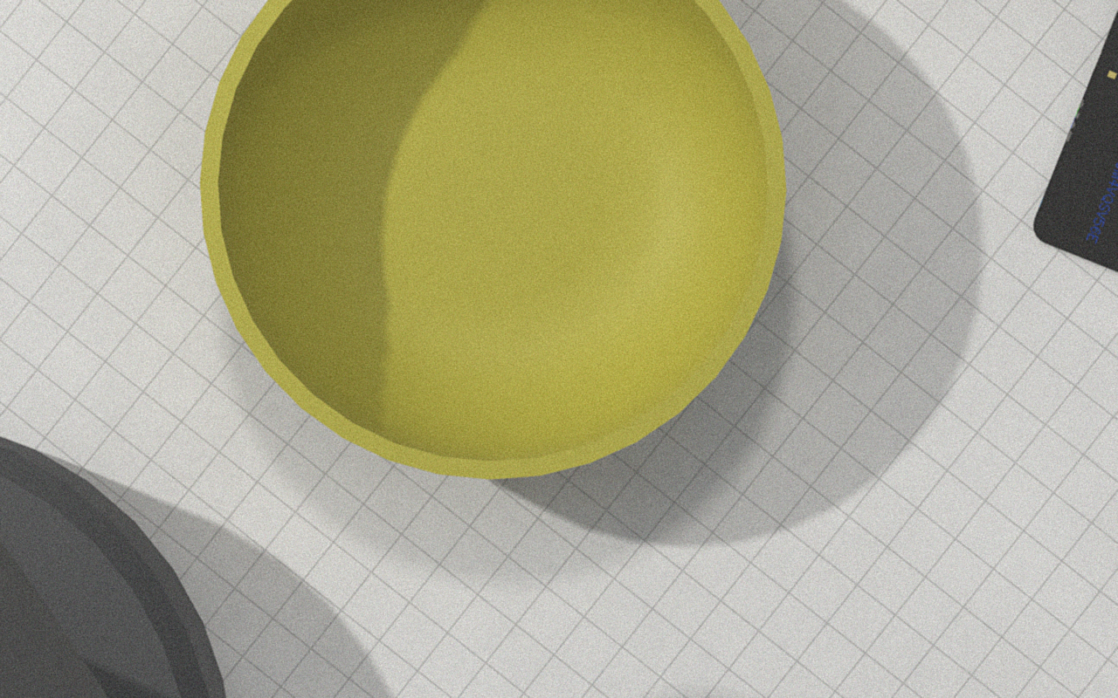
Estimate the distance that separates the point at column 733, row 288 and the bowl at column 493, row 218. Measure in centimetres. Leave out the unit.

4.5

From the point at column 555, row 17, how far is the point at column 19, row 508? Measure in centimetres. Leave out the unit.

12.4

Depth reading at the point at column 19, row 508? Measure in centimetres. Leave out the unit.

58.8

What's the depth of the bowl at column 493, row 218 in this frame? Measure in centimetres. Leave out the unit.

62.0

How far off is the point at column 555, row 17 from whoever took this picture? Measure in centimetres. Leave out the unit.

61.8

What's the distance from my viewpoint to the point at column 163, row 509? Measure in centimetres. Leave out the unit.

62.3

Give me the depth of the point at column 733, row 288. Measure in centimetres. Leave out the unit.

60.4

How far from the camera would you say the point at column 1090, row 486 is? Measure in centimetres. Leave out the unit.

62.3

